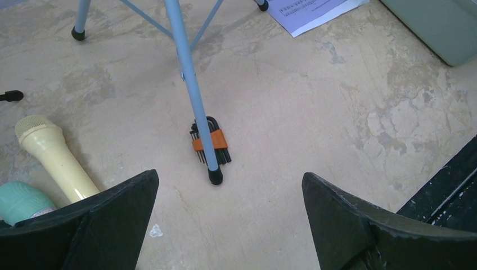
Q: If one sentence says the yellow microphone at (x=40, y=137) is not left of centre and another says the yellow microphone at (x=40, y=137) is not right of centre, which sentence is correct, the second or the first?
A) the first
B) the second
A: B
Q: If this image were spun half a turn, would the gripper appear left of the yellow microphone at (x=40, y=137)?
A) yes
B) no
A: A
